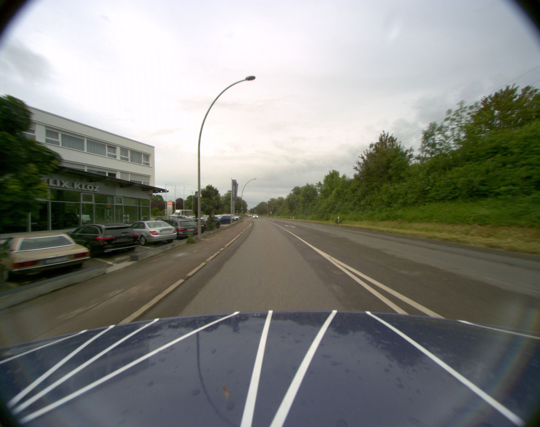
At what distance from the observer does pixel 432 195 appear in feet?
43.7

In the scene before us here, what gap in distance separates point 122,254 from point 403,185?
847 inches

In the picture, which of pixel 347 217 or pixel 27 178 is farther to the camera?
pixel 347 217

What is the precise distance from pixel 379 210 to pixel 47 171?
20.9 m

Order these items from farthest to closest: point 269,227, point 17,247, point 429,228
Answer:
point 269,227 > point 429,228 > point 17,247

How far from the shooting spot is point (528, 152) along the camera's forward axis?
364 inches

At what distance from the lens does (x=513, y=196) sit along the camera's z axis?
8991 millimetres

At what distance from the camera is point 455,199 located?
1230 centimetres

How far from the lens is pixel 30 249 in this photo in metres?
6.78

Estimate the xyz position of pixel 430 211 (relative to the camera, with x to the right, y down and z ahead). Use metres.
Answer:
(10.43, -0.24, 12.40)

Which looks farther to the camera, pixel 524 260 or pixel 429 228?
pixel 429 228

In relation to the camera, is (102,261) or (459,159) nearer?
(102,261)

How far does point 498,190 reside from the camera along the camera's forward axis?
383 inches

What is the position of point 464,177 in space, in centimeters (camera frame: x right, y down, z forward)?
(1163, -229, 1138)

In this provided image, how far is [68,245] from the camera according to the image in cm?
685

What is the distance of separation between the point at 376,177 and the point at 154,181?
28081mm

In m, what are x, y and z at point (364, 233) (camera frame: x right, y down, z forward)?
(7.21, 1.35, 14.58)

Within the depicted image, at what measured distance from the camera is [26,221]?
4.61 m

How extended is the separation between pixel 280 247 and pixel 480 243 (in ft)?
28.1

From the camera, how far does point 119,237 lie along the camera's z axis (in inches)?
339

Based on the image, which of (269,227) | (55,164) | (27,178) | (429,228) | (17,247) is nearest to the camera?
(27,178)

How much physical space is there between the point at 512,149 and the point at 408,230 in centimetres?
635

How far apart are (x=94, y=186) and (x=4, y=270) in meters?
15.8
